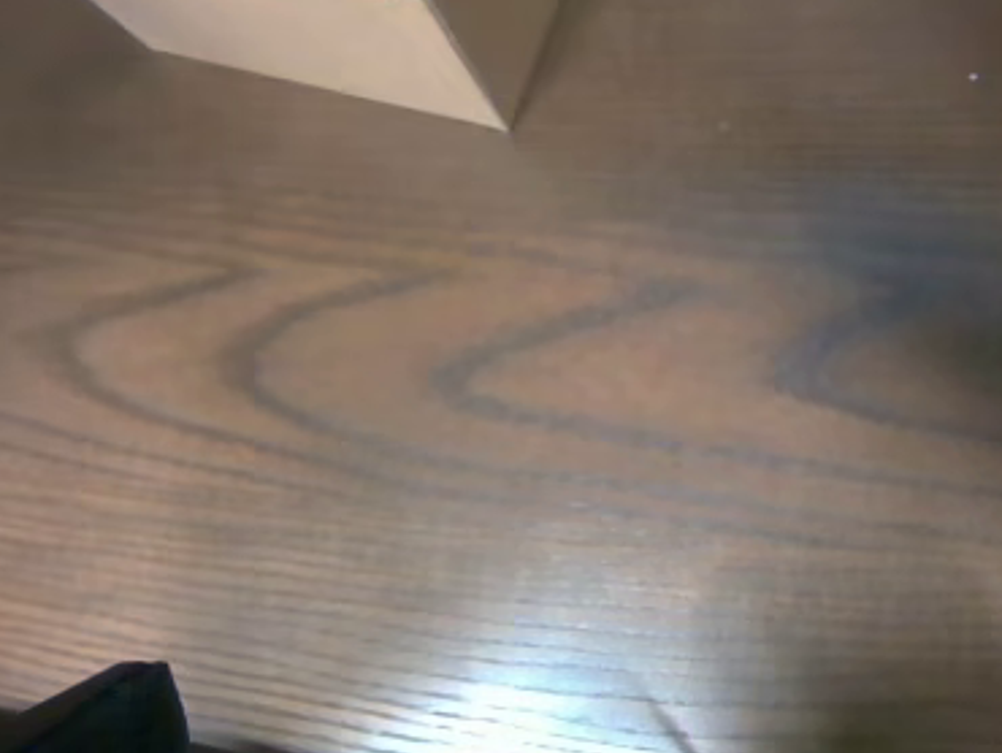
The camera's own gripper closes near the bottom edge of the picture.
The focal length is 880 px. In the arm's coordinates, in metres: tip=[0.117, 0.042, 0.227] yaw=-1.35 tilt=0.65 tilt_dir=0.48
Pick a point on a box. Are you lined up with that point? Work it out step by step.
Box: pixel (423, 44)
Going straight down, the gripper lands at: (716, 625)
Error right in the image ≈ -0.094 m
Error up in the image ≈ 0.202 m
Image right, in the arm's axes = (cos(yaw), sin(yaw)) = (cos(-1.35), sin(-1.35)) = (0.219, -0.976)
Image up, in the arm's axes = (-sin(yaw), cos(yaw)) = (0.976, 0.219)
Move = error right · image right + error up · image up = -0.094 · (0.219, -0.976) + 0.202 · (0.976, 0.219) = (0.177, 0.136) m
Goal = tip + move = (0.117, 0.042) + (0.177, 0.136) = (0.294, 0.178) m
Distance to move = √(0.177² + 0.136²) = 0.223 m
Lined up (within 0.02 m)? 0.223 ≥ 0.02, so no
